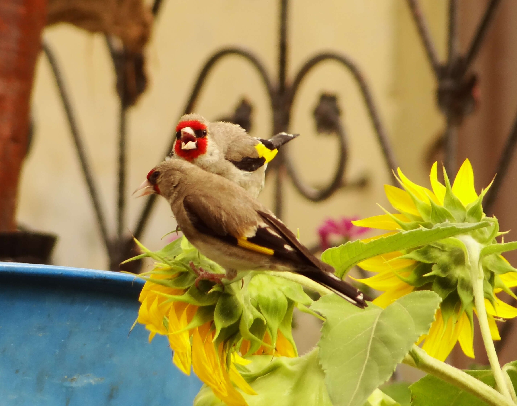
### I need the width of the goldfinch with open beak at column 235, row 227.
A: 10.0 centimetres
B: 48.0 centimetres
C: 22.0 centimetres
D: 4.6 centimetres
D: 4.6 centimetres

### What is the length of the goldfinch with open beak at column 235, row 227 at its widest or tallest, whichever is longer?
A: 12.6 centimetres
B: 24.7 centimetres
A: 12.6 centimetres

### Who's closer to the camera, the goldfinch with open beak at column 235, row 227 or the sunflower leaf at column 391, row 244?
A: the goldfinch with open beak
B: the sunflower leaf
B: the sunflower leaf

### What is the true 3D distance from the sunflower leaf at column 391, row 244 to the goldfinch with open beak at column 235, row 227?
A: 9.0 centimetres
B: 4.3 centimetres
A: 9.0 centimetres

